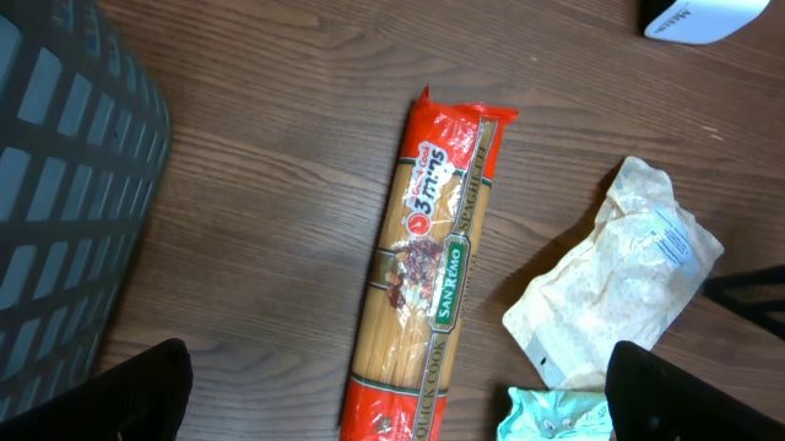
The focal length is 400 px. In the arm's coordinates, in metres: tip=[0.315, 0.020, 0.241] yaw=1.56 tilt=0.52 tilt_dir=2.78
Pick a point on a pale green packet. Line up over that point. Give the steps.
Pale green packet: at (552, 414)
Where the gripper would land: (335, 269)
Error right in the picture ≈ 0.184 m
Error up in the picture ≈ -0.124 m
Picture right, in the arm's axes = (cos(yaw), sin(yaw)) = (cos(1.56), sin(1.56)) = (0.011, 1.000)
Picture up, in the arm's axes = (-sin(yaw), cos(yaw)) = (-1.000, 0.011)
Move = error right × picture right + error up × picture up = 0.184 × (0.011, 1.000) + (-0.124) × (-1.000, 0.011) = (0.126, 0.183) m
Goal = tip + move = (0.315, 0.020) + (0.126, 0.183) = (0.441, 0.203) m
Distance to move = √(0.126² + 0.183²) = 0.222 m
Lined up before moving (within 0.02 m)? 0.222 ≥ 0.02, so no
